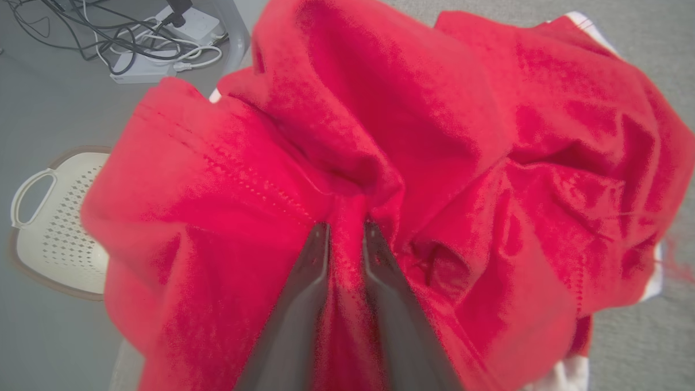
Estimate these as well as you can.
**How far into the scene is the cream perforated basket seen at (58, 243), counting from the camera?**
0.498 meters

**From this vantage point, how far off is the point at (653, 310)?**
0.115 meters

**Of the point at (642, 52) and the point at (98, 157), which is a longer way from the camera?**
the point at (98, 157)

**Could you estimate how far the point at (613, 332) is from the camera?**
0.114 meters

